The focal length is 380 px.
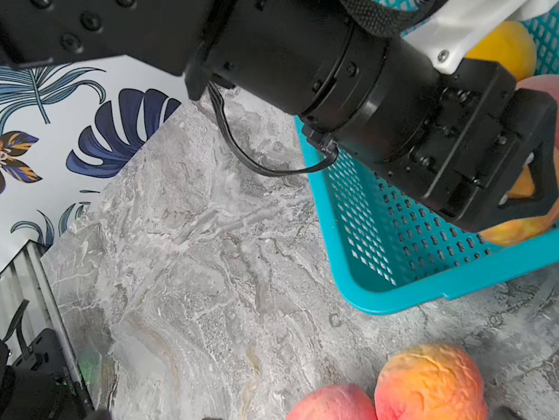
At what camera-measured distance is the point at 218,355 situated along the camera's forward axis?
0.39 meters

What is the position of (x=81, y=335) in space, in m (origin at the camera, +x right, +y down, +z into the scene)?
(-0.256, 0.153, 0.505)

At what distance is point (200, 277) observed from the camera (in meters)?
0.46

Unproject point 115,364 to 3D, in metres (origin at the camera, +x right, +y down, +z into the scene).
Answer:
(-0.191, 0.169, 0.453)

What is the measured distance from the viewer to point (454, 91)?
182 millimetres

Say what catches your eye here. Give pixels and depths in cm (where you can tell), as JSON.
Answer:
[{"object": "orange-pink peach", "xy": [429, 404], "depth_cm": 22.5}, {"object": "orange-yellow peach", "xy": [540, 224]}]

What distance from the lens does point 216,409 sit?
365mm

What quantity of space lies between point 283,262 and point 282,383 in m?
0.12

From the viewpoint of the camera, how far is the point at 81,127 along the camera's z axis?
2.127ft

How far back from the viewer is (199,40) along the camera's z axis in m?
0.14

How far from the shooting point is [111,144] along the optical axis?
68.9 centimetres

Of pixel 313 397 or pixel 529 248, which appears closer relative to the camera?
pixel 529 248

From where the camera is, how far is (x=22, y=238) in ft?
2.18

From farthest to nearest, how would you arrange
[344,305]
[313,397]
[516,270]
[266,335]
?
[266,335] > [344,305] > [313,397] > [516,270]

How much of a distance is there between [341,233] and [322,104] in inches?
4.82

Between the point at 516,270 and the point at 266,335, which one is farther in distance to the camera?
the point at 266,335

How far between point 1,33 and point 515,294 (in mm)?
342

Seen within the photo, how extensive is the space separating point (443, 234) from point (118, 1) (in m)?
0.31
